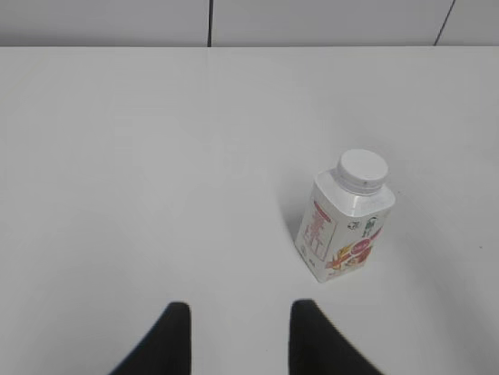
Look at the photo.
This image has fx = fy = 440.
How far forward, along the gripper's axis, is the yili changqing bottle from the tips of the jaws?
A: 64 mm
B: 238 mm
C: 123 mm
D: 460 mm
B

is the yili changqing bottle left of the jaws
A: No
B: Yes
A

